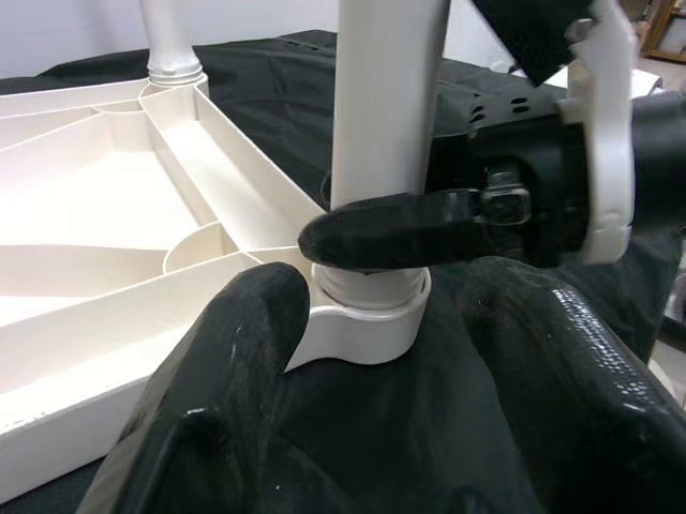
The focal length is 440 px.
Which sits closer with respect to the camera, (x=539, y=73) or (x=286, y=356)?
(x=286, y=356)

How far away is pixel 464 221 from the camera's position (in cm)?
12.7

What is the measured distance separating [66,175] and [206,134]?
0.355 feet

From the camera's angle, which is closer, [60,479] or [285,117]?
[60,479]

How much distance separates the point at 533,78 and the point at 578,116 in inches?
0.67

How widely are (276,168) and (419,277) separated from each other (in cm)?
11.8

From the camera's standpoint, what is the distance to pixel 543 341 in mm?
67

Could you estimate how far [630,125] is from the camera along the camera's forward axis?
12.2 cm

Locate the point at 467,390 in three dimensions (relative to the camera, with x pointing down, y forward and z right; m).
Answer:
(0.054, 0.178, 0.050)

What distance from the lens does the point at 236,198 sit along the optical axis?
0.279 metres

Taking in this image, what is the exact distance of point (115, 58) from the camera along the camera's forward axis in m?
0.488

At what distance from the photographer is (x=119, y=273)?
0.200m

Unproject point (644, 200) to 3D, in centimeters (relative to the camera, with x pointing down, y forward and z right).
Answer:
(-1.6, 12.4, 8.5)

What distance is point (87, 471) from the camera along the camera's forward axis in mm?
142

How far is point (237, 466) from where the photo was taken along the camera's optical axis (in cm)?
6.1

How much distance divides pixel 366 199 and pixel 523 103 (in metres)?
0.058

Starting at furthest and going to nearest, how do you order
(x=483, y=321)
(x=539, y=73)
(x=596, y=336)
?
(x=539, y=73), (x=483, y=321), (x=596, y=336)

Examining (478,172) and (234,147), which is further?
(234,147)

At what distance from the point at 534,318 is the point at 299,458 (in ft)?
0.377

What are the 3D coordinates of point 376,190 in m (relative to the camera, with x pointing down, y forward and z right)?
(-0.023, 0.151, 0.011)

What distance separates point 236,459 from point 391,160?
0.355 ft

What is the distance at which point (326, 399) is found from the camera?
0.573 ft

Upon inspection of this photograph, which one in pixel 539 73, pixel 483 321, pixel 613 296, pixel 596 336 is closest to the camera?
pixel 596 336
